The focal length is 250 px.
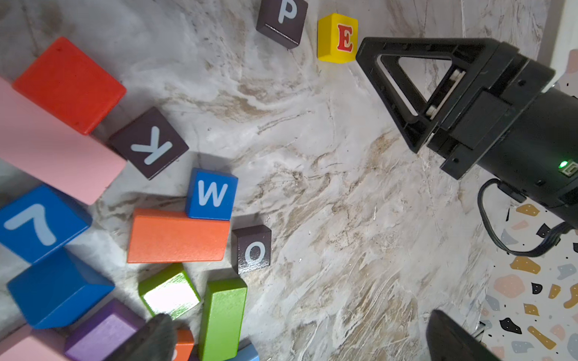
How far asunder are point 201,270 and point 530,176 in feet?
0.750

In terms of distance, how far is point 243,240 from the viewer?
195 mm

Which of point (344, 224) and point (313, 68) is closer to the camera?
point (313, 68)

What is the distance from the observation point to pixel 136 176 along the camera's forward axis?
164mm

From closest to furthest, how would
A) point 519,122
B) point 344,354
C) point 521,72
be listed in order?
point 521,72, point 519,122, point 344,354

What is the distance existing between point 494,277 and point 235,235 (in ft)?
2.360

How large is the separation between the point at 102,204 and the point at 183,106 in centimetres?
7.3

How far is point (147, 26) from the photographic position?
151mm

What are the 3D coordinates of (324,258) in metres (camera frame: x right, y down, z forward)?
(0.038, 0.078, 0.267)

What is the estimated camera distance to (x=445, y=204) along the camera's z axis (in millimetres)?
388

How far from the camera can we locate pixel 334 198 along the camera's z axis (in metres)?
0.258

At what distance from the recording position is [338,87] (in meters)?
0.233

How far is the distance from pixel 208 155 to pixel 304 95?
0.306 ft

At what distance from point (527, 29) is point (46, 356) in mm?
707

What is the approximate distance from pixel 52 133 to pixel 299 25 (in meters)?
0.159

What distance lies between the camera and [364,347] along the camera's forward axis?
34.3 centimetres

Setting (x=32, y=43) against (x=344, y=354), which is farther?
(x=344, y=354)

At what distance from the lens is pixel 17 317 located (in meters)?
0.147

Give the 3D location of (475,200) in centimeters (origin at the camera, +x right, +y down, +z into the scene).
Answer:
(34.3, 3.5, 44.8)

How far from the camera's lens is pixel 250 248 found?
19.9 centimetres

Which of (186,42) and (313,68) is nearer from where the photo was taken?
(186,42)

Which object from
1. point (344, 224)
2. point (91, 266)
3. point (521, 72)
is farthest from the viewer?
point (344, 224)

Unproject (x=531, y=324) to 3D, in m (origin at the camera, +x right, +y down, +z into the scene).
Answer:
(0.566, 0.314, 0.561)
